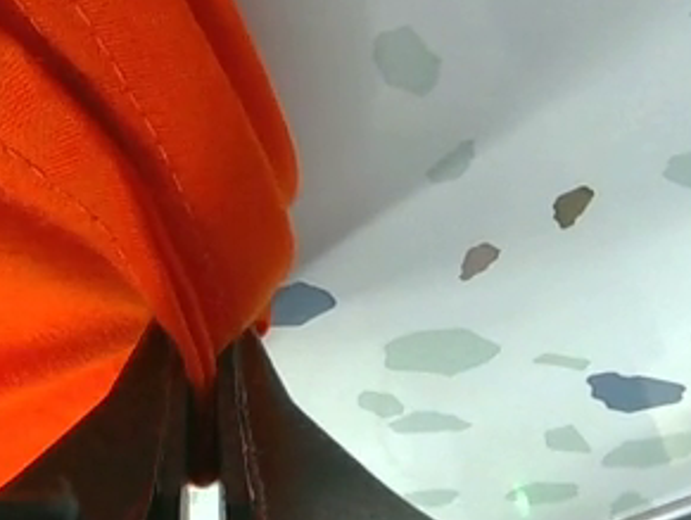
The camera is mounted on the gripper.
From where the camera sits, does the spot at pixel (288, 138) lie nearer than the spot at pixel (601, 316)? yes
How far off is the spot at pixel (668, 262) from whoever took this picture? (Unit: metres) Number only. 0.152
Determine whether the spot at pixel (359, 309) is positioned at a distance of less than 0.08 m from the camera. no
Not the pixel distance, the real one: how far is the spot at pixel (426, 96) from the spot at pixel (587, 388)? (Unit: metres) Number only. 0.085
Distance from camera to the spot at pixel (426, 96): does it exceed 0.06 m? yes
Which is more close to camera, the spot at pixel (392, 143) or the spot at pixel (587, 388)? spot at pixel (392, 143)
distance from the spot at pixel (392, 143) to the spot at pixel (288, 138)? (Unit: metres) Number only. 0.014
